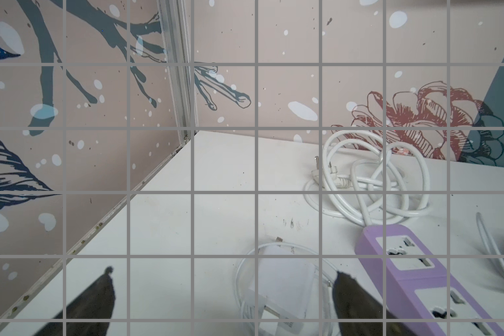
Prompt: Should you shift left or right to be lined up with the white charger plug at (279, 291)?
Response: right

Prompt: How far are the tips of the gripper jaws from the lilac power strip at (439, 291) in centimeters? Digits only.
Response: 20.6

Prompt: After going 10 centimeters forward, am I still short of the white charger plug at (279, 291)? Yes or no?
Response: no

